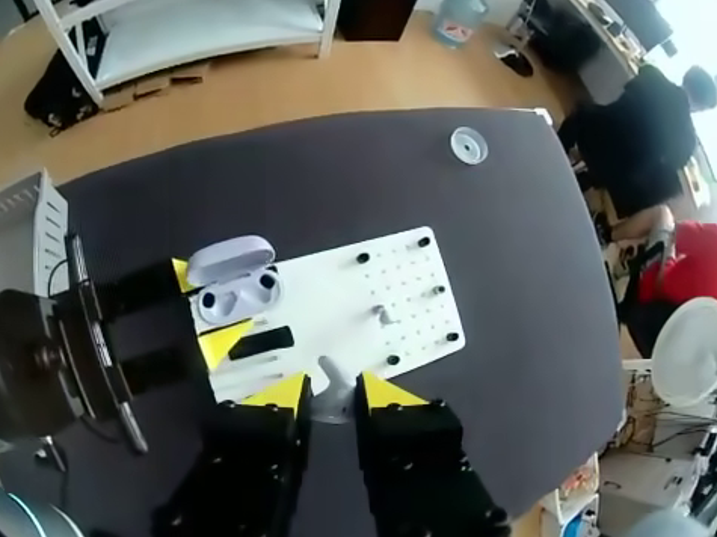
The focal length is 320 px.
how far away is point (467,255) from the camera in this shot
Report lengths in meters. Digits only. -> 0.407
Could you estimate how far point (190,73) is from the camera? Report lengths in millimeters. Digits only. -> 1117
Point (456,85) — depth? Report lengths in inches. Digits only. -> 58.3
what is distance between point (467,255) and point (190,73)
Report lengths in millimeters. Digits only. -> 1450
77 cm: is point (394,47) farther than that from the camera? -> yes
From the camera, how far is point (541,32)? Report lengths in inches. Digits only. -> 52.5
